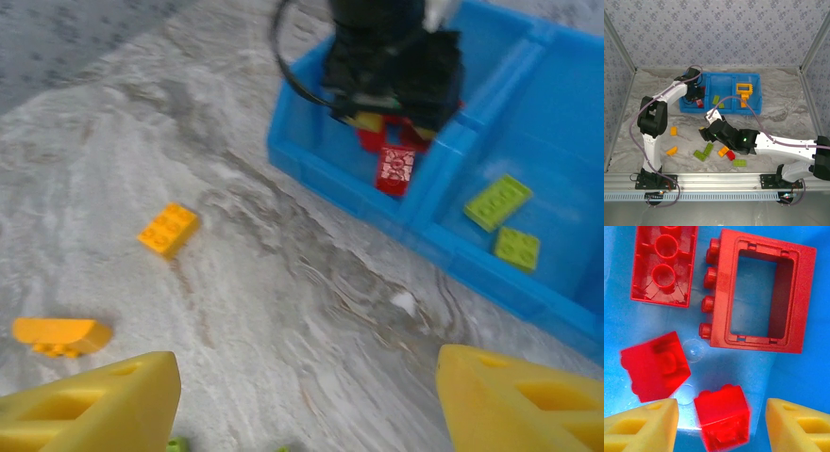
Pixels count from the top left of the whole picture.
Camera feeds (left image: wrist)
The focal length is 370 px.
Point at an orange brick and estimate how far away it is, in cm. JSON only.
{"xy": [168, 229], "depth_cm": 33.5}
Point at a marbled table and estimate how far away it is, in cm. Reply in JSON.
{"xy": [283, 283], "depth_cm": 32.5}
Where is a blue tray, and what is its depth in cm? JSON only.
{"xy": [321, 169], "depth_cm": 32.2}
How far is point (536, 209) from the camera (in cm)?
35.4
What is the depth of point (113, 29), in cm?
57.1
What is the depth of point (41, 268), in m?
0.340
